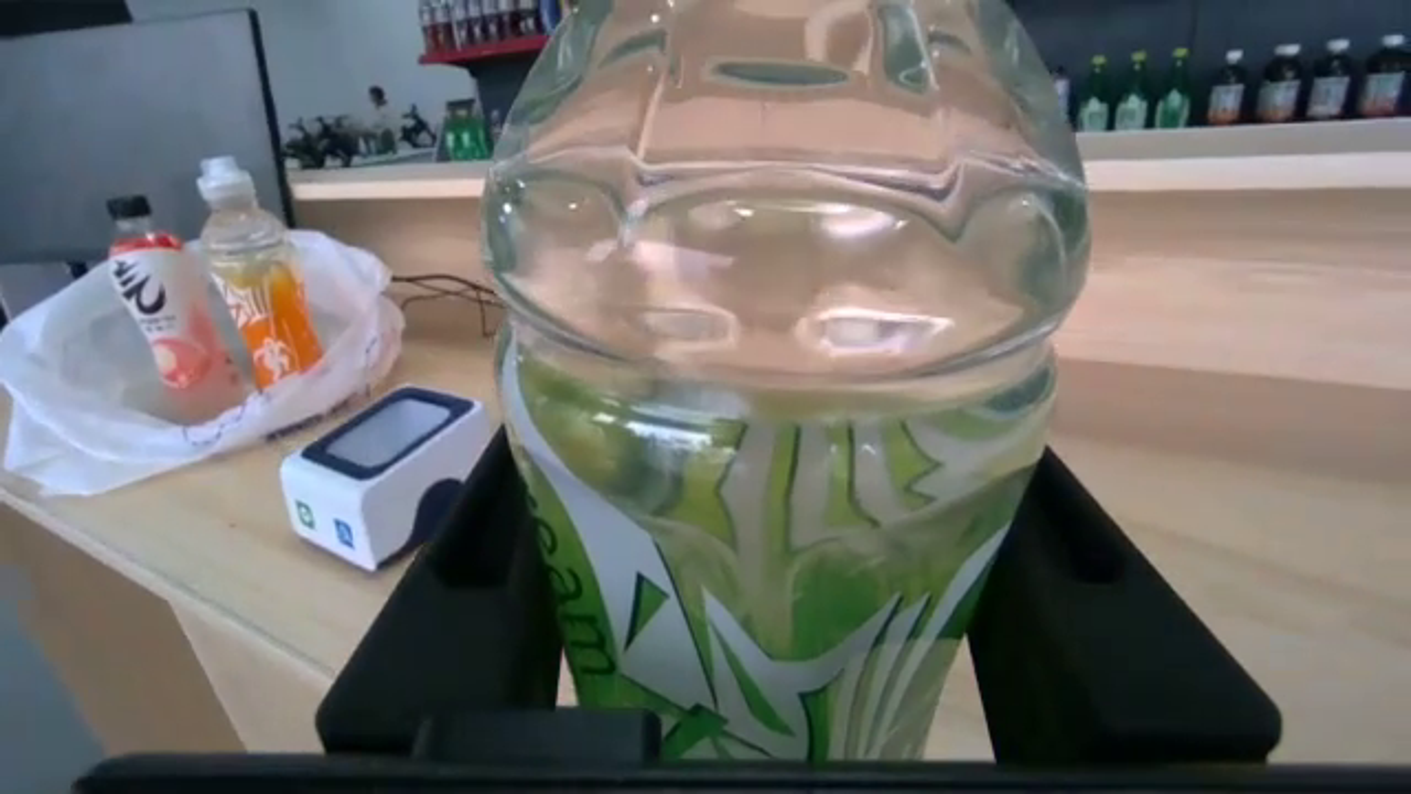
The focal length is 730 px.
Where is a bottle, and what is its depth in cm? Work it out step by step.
Position in the image: (248, 245)
Edges: (214, 159), (296, 373)
Apparent size = sqrt((296 - 214)**2 + (373 - 159)**2) = 229 px
True size ~ 19.0 cm
Distance = focal length * true size / apparent size = 730 * 19.0 / 229 = 60.6 cm
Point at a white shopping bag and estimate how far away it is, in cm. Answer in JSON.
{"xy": [91, 444], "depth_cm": 61.5}
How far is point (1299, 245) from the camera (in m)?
0.45
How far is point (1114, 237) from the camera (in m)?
0.50
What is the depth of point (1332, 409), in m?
0.44
